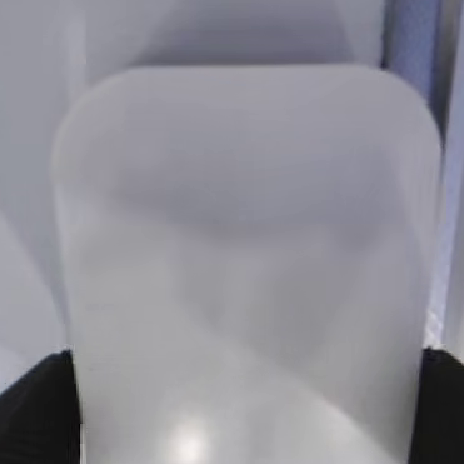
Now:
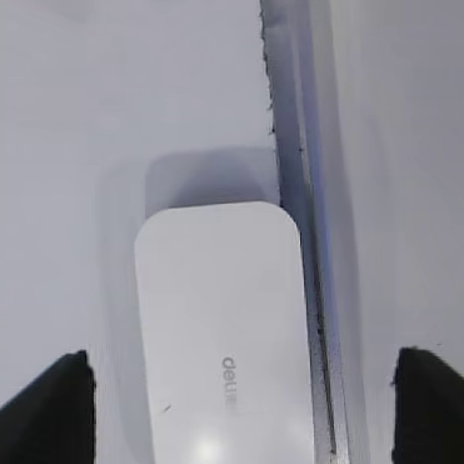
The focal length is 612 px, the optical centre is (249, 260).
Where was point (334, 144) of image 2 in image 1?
out of view
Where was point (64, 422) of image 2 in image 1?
on the gripper
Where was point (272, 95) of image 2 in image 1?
out of view
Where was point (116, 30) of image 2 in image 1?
out of view
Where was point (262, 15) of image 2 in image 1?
out of view
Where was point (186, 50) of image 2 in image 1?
out of view
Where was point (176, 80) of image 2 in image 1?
out of view
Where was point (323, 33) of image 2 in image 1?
out of view
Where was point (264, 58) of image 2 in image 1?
out of view
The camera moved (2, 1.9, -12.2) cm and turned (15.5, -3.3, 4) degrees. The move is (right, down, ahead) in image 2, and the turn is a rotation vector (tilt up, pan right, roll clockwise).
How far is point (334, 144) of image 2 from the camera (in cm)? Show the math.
In image 1: out of view, so can't triangulate
Estimated depth ≈ 25.5 cm
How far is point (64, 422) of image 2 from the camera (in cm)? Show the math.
In image 1: it moves with the camera, so can't triangulate
Estimated depth ≈ 10.1 cm
